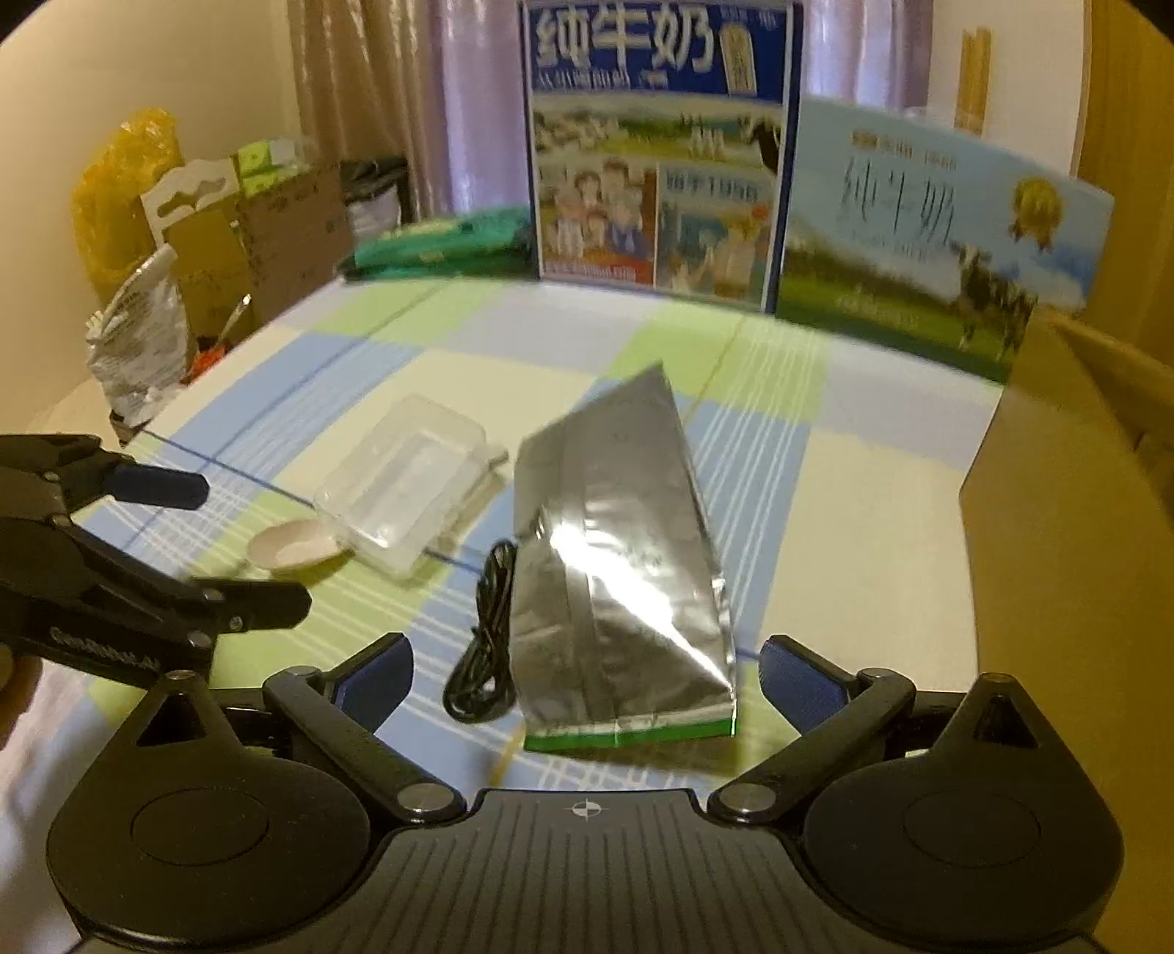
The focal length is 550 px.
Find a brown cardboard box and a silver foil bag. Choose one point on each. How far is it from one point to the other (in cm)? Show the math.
Brown cardboard box: pixel (1057, 470), depth ≈ 16.1 cm
Silver foil bag: pixel (617, 580), depth ≈ 19.5 cm
Gap in the image plane ≈ 18.3 cm
Depth gap = 19.5 - 16.1 = 3.4 cm
Distance = √(gap in the image plane² + depth gap²) = √(18.3² + 3.4²) = 18.6 cm
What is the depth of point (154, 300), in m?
0.792
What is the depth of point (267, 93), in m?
1.232
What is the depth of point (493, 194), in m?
1.372
